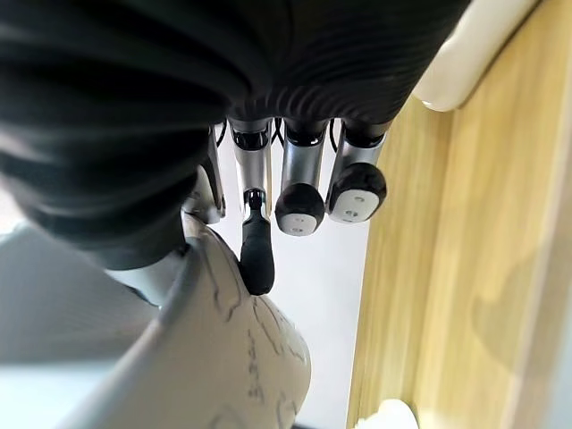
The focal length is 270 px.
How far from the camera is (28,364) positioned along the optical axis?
7.5cm

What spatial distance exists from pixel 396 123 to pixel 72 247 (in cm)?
35.1

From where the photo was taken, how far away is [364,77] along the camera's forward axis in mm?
60

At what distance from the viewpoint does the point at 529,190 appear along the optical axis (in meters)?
0.174

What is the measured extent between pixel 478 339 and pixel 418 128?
8.93 inches

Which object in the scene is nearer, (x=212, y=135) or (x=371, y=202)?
(x=212, y=135)

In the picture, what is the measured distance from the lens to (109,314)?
7.8 cm

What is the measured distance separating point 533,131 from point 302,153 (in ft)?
0.559

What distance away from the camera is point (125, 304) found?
80mm

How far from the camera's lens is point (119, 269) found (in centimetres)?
6.0

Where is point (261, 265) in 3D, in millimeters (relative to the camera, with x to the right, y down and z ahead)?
(-7, 16, 101)

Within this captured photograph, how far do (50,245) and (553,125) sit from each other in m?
0.265

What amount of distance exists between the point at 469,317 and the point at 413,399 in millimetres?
150

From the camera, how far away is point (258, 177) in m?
0.115

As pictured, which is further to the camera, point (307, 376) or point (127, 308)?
point (307, 376)

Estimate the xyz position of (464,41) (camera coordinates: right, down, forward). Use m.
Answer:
(0.132, -0.130, 0.192)

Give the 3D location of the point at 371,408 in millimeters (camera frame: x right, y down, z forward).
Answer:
(122, 244, 356)

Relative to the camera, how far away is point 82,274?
0.259ft

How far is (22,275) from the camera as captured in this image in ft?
0.266

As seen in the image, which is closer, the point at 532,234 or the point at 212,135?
the point at 212,135

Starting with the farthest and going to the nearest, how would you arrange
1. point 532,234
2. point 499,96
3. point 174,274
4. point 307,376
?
1. point 499,96
2. point 532,234
3. point 307,376
4. point 174,274

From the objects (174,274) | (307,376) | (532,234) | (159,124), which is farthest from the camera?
(532,234)

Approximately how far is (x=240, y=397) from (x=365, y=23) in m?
0.097
